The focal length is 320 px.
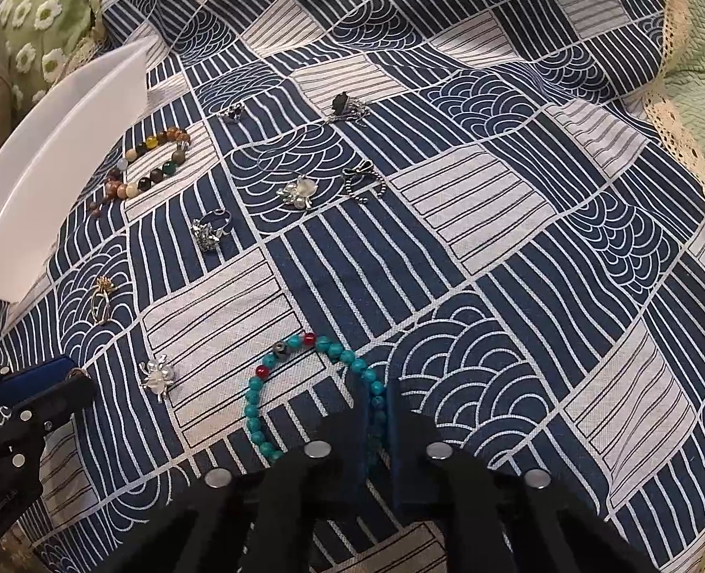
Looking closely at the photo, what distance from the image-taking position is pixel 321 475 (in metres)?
0.069

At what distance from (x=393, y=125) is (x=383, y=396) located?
165mm

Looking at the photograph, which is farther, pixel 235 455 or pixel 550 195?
pixel 550 195

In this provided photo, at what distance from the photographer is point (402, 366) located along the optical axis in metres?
0.126

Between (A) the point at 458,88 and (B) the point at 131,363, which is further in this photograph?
(A) the point at 458,88

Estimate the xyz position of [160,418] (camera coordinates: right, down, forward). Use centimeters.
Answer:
(-8.9, 5.8, 11.9)

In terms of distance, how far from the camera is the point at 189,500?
0.055 meters

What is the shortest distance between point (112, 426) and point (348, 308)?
135 mm

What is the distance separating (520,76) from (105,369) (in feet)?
1.174

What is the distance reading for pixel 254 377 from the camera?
12.5cm

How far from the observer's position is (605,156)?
16.5 centimetres

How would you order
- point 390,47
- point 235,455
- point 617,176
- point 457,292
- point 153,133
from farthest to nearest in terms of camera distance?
point 390,47 > point 153,133 > point 617,176 > point 457,292 > point 235,455

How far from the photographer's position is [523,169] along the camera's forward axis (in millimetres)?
169

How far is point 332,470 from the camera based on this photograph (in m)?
0.071

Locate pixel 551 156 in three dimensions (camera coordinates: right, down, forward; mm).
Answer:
(132, -91, 175)

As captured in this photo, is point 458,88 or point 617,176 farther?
point 458,88

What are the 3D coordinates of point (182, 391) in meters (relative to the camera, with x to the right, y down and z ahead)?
(-0.077, 0.045, 0.124)

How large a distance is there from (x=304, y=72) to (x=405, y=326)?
0.223 metres

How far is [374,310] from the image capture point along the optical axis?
137 millimetres

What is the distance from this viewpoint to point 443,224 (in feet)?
0.506

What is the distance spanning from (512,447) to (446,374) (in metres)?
0.043

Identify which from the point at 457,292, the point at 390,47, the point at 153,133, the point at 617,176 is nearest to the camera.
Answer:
the point at 457,292

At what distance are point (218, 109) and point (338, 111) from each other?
0.103 m
